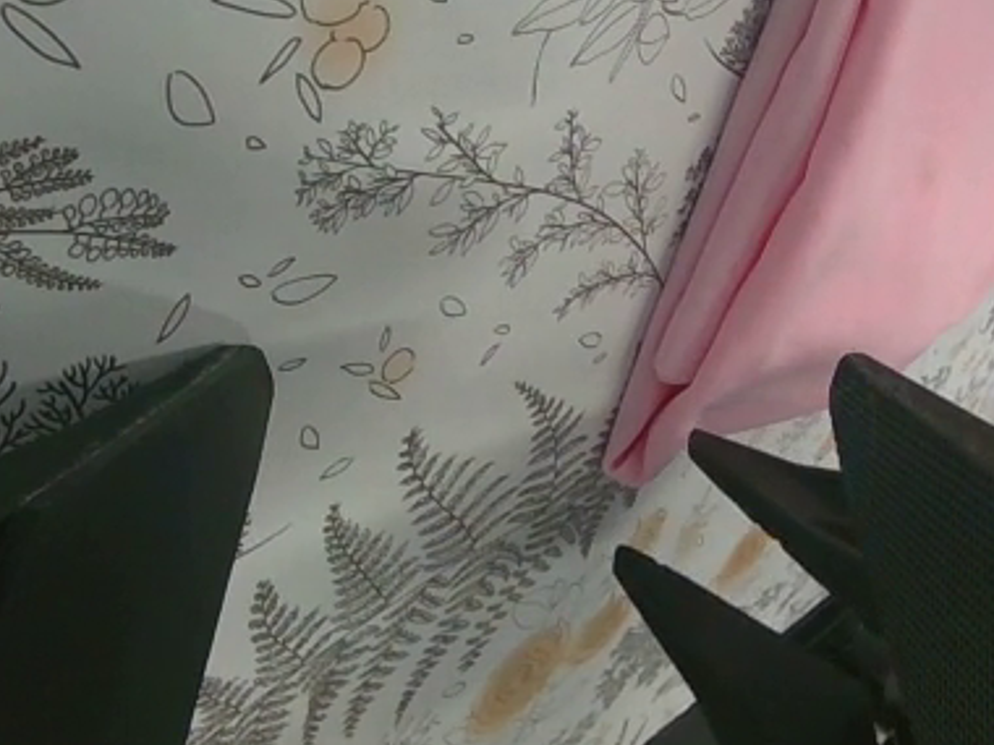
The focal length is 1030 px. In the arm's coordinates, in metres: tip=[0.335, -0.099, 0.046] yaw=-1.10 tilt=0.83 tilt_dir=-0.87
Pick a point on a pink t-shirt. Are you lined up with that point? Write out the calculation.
Pink t-shirt: pixel (963, 58)
Where the gripper would land if lowered vertically: (395, 270)
Gap right in the image ≈ 0.152 m
Gap up in the image ≈ -0.014 m, after correcting for the viewing angle (in raw pixels, the point is above the landing spot)
Image right, in the arm's axes = (cos(yaw), sin(yaw)) = (cos(-1.10), sin(-1.10)) = (0.454, -0.891)
Image up, in the arm's axes = (-sin(yaw), cos(yaw)) = (0.891, 0.454)
Move = gap right × image right + gap up × image up = 0.152 × (0.454, -0.891) + (-0.014) × (0.891, 0.454) = (0.057, -0.142) m
Goal = tip + move = (0.335, -0.099) + (0.057, -0.142) = (0.392, -0.241) m
Distance to move = √(0.057² + (-0.142)²) = 0.153 m
Lined up (within 0.02 m)? 0.153 ≥ 0.02, so no
